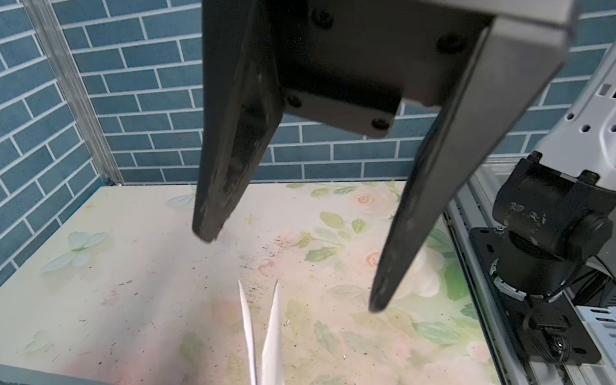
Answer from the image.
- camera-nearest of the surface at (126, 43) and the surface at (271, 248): The surface at (271, 248)
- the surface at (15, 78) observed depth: 55 centimetres
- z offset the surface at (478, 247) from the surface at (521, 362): 12 centimetres
